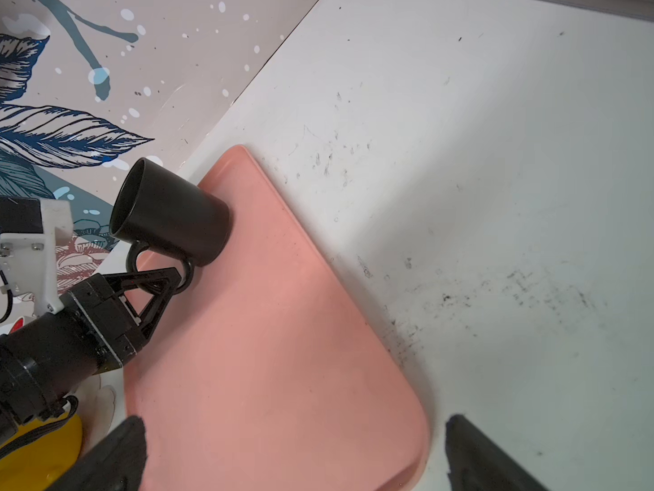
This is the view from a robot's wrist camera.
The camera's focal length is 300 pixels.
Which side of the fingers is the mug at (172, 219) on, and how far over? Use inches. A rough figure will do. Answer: 5 in left
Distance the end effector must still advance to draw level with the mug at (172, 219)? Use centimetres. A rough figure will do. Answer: 22 cm
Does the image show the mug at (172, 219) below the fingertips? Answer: no
